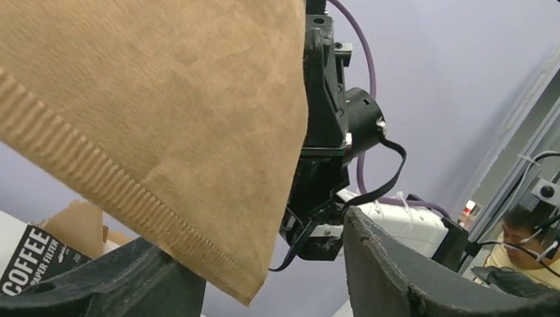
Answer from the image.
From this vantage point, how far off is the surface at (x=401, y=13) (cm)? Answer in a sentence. From where the picture was taken, the surface at (x=401, y=13) is about 80.6cm away.
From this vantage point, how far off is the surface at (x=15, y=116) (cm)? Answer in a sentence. From where the picture was taken, the surface at (x=15, y=116) is about 6.5cm away.
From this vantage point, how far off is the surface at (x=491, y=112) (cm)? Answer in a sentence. From where the picture was taken, the surface at (x=491, y=112) is about 85.4cm away.
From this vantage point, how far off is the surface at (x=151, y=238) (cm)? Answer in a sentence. From where the picture was taken, the surface at (x=151, y=238) is about 9.2cm away.
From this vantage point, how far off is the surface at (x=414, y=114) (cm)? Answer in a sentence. From where the picture was taken, the surface at (x=414, y=114) is about 84.8cm away.
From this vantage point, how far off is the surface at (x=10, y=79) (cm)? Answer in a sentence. From where the picture was taken, the surface at (x=10, y=79) is about 6.4cm away.
